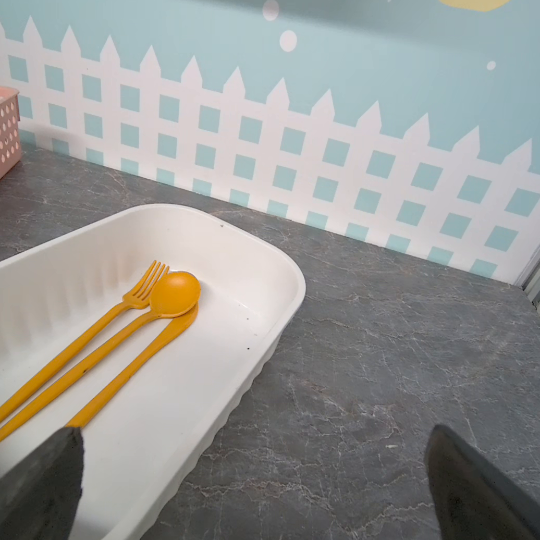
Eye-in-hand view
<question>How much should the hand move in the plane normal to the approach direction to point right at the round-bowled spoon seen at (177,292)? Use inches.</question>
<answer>2.4 in left, then 2.9 in down.</answer>
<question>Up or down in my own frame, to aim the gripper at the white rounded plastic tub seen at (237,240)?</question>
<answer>Down.</answer>
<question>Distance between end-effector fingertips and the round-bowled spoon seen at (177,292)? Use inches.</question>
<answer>8.3 in.</answer>
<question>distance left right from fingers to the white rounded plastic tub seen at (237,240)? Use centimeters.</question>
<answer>1.0 cm left.</answer>
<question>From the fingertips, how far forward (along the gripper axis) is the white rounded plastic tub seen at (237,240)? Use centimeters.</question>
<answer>21.2 cm.</answer>
